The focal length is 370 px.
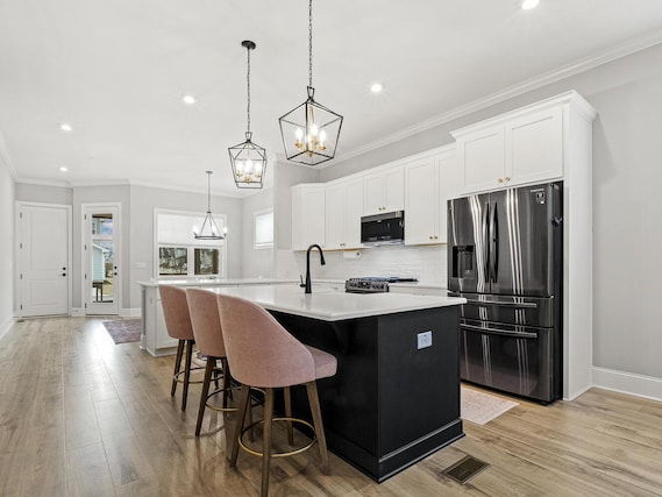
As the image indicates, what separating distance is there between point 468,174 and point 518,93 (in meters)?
1.08

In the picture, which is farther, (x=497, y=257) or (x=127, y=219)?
(x=127, y=219)

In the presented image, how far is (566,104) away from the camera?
119 inches

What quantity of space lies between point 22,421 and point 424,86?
4412 mm

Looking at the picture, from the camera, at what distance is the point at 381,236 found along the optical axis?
16.4 ft

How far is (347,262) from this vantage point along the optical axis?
19.7 feet

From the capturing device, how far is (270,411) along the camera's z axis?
1752mm

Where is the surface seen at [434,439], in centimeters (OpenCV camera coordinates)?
(59, 110, 216)

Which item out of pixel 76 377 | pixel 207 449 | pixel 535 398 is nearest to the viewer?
pixel 207 449

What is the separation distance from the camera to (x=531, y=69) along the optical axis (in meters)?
3.53

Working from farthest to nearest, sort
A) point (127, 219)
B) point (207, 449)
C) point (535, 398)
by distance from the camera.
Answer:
point (127, 219) → point (535, 398) → point (207, 449)

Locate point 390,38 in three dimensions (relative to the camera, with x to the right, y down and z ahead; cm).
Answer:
(48, -169, 304)

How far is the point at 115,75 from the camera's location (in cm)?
356

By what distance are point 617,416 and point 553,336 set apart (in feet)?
2.07

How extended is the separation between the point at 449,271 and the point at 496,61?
6.39ft

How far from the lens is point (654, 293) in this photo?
301cm

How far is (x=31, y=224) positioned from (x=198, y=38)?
22.7 ft

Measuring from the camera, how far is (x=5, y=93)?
3.97m

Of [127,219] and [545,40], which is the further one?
[127,219]

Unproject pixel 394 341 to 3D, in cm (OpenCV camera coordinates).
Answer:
(33, 49, 197)

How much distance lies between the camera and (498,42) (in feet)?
10.2

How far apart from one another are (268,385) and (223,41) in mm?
2715
